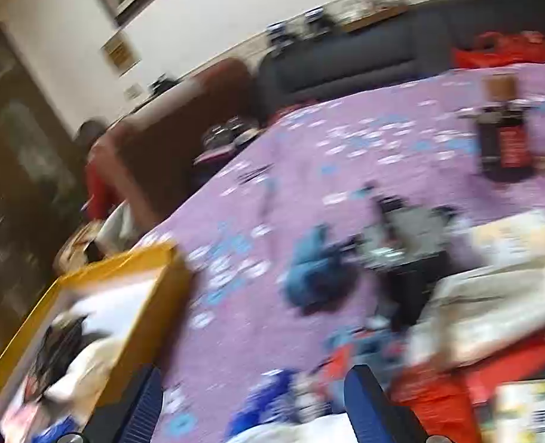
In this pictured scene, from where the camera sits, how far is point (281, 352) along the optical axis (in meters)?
0.25

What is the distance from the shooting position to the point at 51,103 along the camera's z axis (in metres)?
2.96

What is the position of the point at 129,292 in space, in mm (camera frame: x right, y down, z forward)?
(-177, 84, 424)

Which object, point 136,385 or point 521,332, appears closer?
point 136,385

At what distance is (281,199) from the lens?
458mm

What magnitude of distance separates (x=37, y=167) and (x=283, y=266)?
332.9cm

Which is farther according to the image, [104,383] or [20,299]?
[20,299]

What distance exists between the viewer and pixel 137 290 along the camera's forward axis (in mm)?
418

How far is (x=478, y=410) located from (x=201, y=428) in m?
0.18

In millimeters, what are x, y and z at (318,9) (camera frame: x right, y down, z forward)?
(231, -1034, 1557)

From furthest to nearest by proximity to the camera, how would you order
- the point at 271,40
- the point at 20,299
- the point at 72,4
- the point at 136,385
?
1. the point at 20,299
2. the point at 72,4
3. the point at 271,40
4. the point at 136,385

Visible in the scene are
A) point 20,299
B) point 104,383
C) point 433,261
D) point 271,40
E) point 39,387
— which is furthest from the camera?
point 20,299

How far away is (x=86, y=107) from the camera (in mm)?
2878

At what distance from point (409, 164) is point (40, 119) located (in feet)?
11.50

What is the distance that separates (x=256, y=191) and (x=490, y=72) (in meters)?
0.46

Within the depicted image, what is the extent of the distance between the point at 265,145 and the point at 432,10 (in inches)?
43.02

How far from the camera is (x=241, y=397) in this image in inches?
9.03

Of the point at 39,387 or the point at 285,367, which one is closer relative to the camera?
the point at 285,367

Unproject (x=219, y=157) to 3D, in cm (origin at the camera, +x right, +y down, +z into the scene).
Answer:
(-23.2, -28.5, 159.9)

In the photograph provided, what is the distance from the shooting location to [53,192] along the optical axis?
2947mm

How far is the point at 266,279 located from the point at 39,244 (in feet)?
10.53

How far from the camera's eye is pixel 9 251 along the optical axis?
100.43 inches

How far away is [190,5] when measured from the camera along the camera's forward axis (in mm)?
1867
